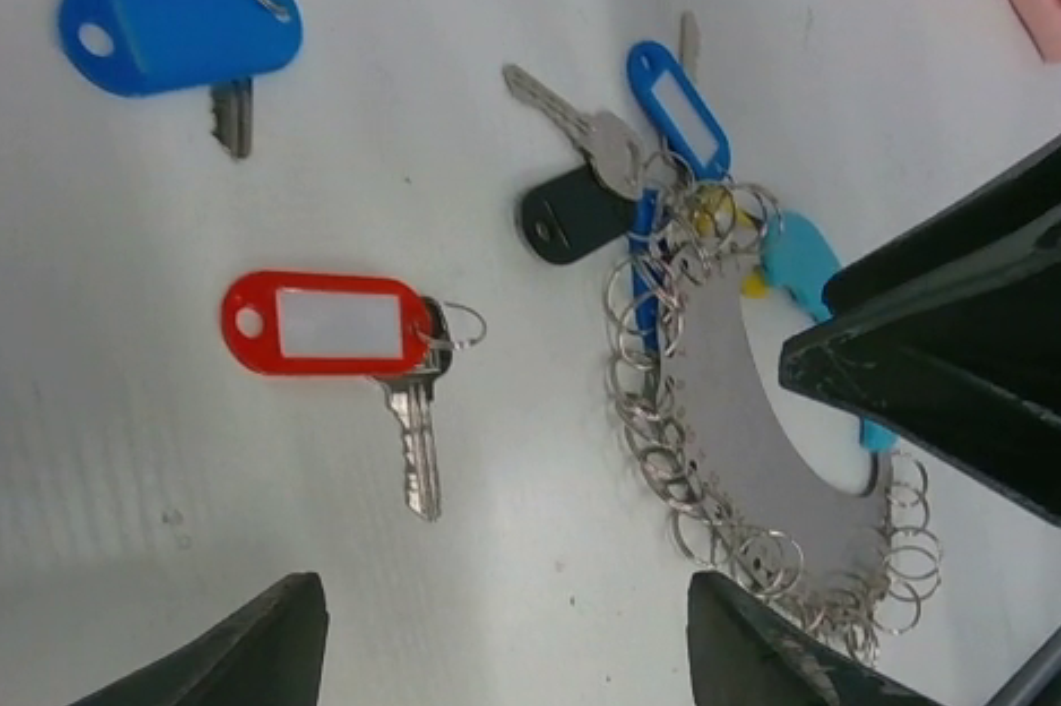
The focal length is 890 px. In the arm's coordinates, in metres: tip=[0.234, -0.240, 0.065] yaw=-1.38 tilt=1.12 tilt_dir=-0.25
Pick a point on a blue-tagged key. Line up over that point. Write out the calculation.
Blue-tagged key: at (152, 28)
Spot straight below the gripper: (329, 581)
Gap right in the image ~ -0.044 m
Gap up in the image ~ 0.105 m
Image right, in the arm's axes = (cos(yaw), sin(yaw)) = (cos(-1.38), sin(-1.38)) = (0.190, -0.982)
Image up, in the arm's axes = (-sin(yaw), cos(yaw)) = (0.982, 0.190)
Move = gap right * image right + gap up * image up = -0.044 * (0.190, -0.982) + 0.105 * (0.982, 0.190) = (0.095, 0.063) m
Goal = tip + move = (0.234, -0.240) + (0.095, 0.063) = (0.329, -0.177) m
Distance to move = sqrt(0.095**2 + 0.063**2) = 0.114 m
Lined up before moving (within 0.02 m)? 0.114 >= 0.02, so no
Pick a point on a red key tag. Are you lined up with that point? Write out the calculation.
Red key tag: at (288, 322)
Spot straight below the gripper: (329, 581)
Gap right in the image ~ -0.013 m
Gap up in the image ~ 0.054 m
Image right, in the arm's axes = (cos(yaw), sin(yaw)) = (cos(-1.38), sin(-1.38)) = (0.190, -0.982)
Image up, in the arm's axes = (-sin(yaw), cos(yaw)) = (0.982, 0.190)
Move = gap right * image right + gap up * image up = -0.013 * (0.190, -0.982) + 0.054 * (0.982, 0.190) = (0.051, 0.023) m
Goal = tip + move = (0.234, -0.240) + (0.051, 0.023) = (0.285, -0.217) m
Distance to move = sqrt(0.051**2 + 0.023**2) = 0.056 m
Lined up (within 0.02 m)? 0.056 >= 0.02, so no
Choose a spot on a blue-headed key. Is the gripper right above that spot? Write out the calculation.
Blue-headed key: at (797, 259)
Spot straight below the gripper: (329, 581)
Gap right in the image ~ 0.173 m
Gap up in the image ~ 0.105 m
Image right, in the arm's axes = (cos(yaw), sin(yaw)) = (cos(-1.38), sin(-1.38)) = (0.190, -0.982)
Image up, in the arm's axes = (-sin(yaw), cos(yaw)) = (0.982, 0.190)
Move = gap right * image right + gap up * image up = 0.173 * (0.190, -0.982) + 0.105 * (0.982, 0.190) = (0.136, -0.150) m
Goal = tip + move = (0.234, -0.240) + (0.136, -0.150) = (0.370, -0.390) m
Distance to move = sqrt(0.136**2 + (-0.150)**2) = 0.202 m
Lined up (within 0.02 m)? 0.202 >= 0.02, so no
